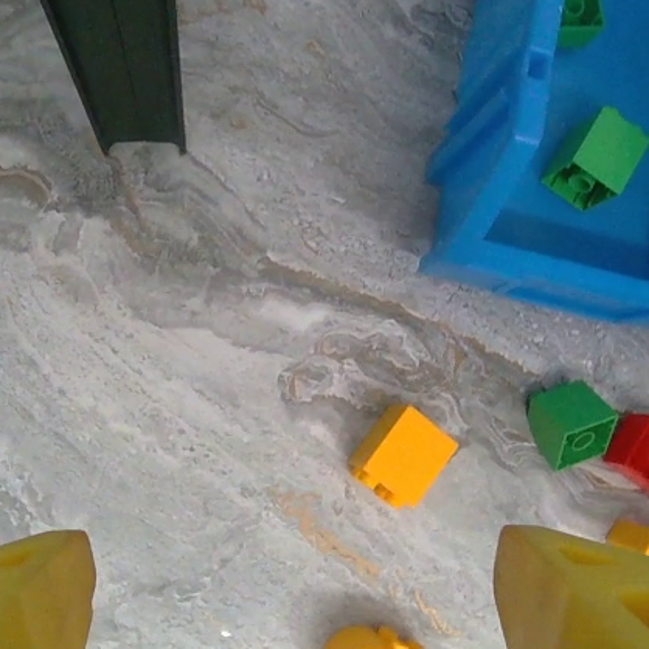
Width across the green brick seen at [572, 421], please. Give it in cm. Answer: Just about 4 cm.
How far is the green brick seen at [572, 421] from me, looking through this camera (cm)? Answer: Estimated at 31 cm.
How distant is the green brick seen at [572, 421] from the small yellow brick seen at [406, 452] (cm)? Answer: Looks like 9 cm.
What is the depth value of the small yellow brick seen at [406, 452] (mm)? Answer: The small yellow brick seen at [406, 452] sits about 290 mm away.
